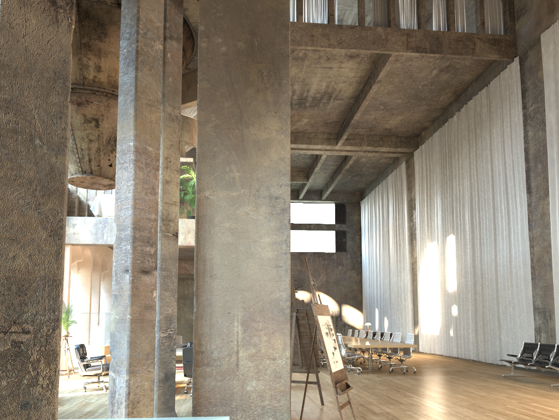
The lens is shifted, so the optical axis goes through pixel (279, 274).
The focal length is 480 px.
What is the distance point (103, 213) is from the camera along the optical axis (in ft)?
43.1

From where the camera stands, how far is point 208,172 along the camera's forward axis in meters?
5.54

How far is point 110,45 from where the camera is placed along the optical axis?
7.26 metres

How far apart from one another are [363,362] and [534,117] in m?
8.59

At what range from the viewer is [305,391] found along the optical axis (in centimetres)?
574

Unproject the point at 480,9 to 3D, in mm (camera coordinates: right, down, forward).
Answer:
(5764, -7607, 13746)

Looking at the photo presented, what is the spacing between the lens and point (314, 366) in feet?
24.9

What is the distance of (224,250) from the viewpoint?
547 centimetres

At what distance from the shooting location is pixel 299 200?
29.7 meters

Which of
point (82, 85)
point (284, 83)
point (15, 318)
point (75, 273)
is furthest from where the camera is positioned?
point (75, 273)

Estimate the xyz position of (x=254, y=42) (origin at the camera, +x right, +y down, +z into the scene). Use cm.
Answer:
(-30, -277, 574)

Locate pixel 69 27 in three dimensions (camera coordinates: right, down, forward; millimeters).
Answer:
(-911, -1074, 2082)

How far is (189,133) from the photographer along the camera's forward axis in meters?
11.8

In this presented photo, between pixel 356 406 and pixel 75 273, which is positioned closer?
pixel 356 406

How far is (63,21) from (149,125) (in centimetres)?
286

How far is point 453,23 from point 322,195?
1608 cm

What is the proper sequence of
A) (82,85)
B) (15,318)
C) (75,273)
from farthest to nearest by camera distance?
(75,273) > (82,85) > (15,318)

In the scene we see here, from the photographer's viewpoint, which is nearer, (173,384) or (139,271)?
(139,271)

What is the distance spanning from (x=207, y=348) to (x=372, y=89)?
12895mm

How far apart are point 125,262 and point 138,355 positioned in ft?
2.96

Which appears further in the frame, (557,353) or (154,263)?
(557,353)

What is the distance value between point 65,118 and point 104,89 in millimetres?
6054

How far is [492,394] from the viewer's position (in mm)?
8792
